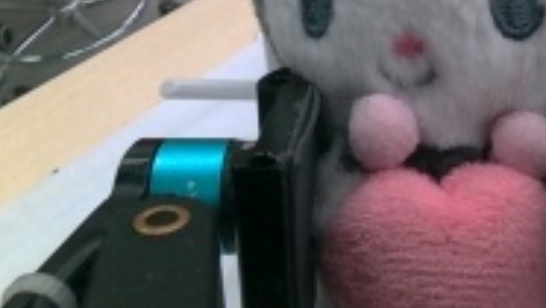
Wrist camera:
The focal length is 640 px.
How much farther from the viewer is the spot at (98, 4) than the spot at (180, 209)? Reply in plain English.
125.3 centimetres farther.
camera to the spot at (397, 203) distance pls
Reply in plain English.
Roughly 8.0 centimetres from the viewpoint.
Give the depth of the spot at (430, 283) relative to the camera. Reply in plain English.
I'd estimate 7.6 centimetres.
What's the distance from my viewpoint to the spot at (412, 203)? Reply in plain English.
It's about 8.0 centimetres away.
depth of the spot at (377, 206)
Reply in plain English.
It's about 8.1 centimetres away.
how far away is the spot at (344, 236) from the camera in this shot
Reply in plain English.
Its depth is about 8.3 centimetres.
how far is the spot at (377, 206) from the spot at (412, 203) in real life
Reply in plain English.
The distance is about 0.4 centimetres.
